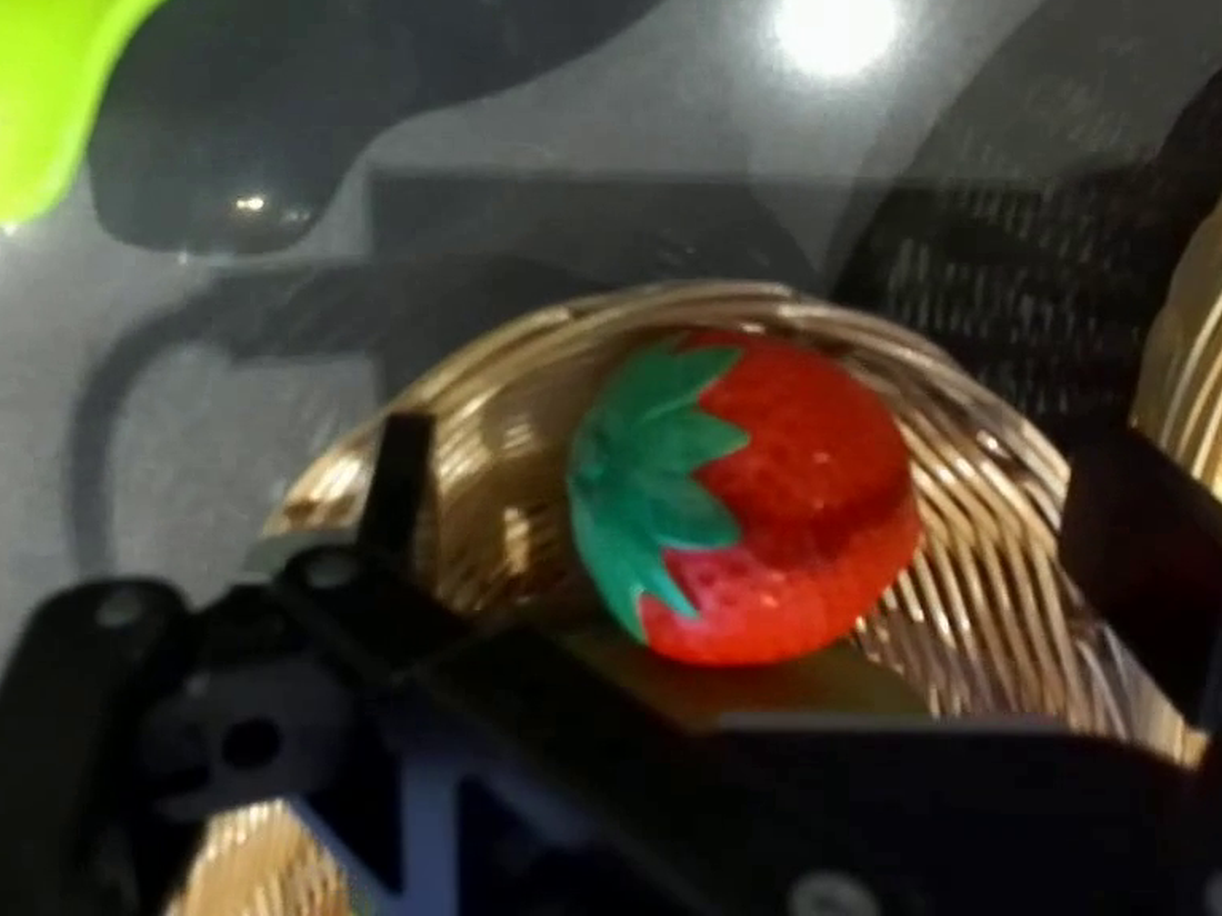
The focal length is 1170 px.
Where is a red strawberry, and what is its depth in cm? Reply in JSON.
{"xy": [799, 496], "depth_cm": 14.2}
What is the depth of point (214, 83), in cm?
18.9
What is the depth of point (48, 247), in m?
0.189
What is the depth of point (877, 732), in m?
0.096
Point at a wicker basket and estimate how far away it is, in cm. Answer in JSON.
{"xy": [998, 526], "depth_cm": 18.2}
